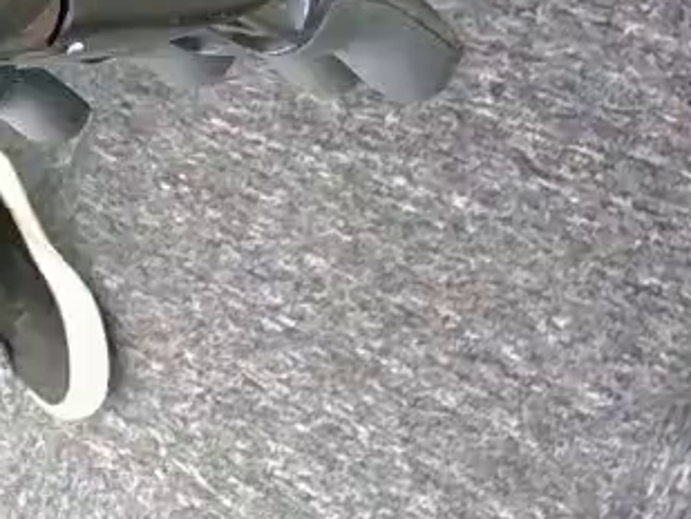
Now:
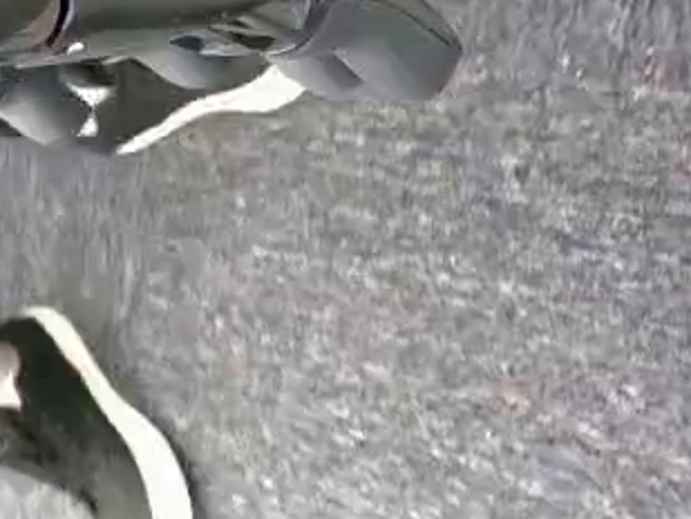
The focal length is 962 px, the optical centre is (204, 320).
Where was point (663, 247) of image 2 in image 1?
[619, 189]
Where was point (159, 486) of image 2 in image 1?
[81, 342]
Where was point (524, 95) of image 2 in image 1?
[515, 10]
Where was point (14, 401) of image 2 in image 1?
out of view
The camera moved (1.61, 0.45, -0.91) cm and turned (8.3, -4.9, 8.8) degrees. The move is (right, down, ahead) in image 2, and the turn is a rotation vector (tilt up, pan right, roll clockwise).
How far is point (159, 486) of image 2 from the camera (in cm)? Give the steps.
Match in image 1: (81, 342)
Lens distortion: small
With the camera's turn undone = (81, 342) rotated by (-8.3, 4.9, -8.8) degrees = (178, 494)
Shift in x = 178 - 159 = 19 px
Pixels from centre = 178 - 204 = -26 px
Depth = (focal length × move right - pixels from centre × move ahead) / shift = (962 × 1.61 - (-26) × (-0.91)) / 19 = (1548.82 - 23.66) / 19 = 1525.16 / 19 = 80.3 cm
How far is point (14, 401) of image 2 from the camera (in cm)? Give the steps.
Match in image 1: out of view, so can't triangulate
Depth ≈ 81.6 cm
